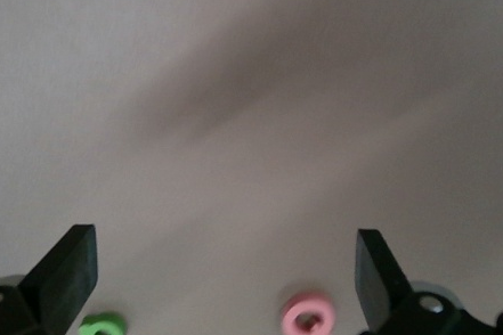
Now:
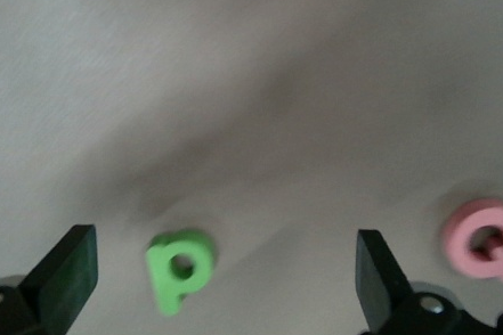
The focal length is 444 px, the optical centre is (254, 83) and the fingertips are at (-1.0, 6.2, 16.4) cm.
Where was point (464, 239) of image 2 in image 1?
[291, 320]
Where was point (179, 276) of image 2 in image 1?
out of view
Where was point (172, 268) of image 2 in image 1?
out of view
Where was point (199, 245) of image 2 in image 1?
[114, 324]
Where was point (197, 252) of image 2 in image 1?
[113, 328]
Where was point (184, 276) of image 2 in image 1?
out of view
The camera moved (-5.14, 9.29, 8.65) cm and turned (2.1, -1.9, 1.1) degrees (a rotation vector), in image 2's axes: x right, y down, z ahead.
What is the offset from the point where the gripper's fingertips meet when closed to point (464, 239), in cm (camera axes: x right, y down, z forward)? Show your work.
Same point in image 1: (291, 320)
Lens distortion: small
Corrected for the turn = (291, 320) rotated by (-2.1, 1.9, -1.1) degrees = (312, 341)
Shift in x = 312 − 464 = -152 px
Pixels from centre = 312 − 254 = 58 px
Depth = (focal length × move right − pixels from centre × move ahead) ÷ shift = (444 × (-5.14) − 58 × 8.65) ÷ (-152) = (-2282.16 − 501.7) ÷ (-152) = -2783.86 ÷ (-152) = 18.3 cm
Right of the camera ≈ 8.8 cm
Down from the camera ≈ 6.5 cm
Offset = (right, down, depth) − fingertips = (8.8, 6.5, 18.3) − (-1.0, 6.2, 16.4) = (9.8, 0.3, 1.9) cm
Between the fingers? no
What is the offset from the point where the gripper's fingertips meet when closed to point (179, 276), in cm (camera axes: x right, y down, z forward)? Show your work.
Same point in image 1: out of view, so can't triangulate
Depth ≈ 17.9 cm
Right of the camera = (x − centre x) × depth ÷ focal length = (179 − 254) × 17.9 ÷ 444 = -3.0 cm
Down from the camera = (y − centre y) × depth ÷ focal length = (276 − 83) × 17.9 ÷ 444 = 7.8 cm
Offset = (right, down, depth) − fingertips = (-3.0, 7.8, 17.9) − (-1.0, 6.2, 16.4) = (-2.0, 1.6, 1.5) cm
Between the fingers? maybe
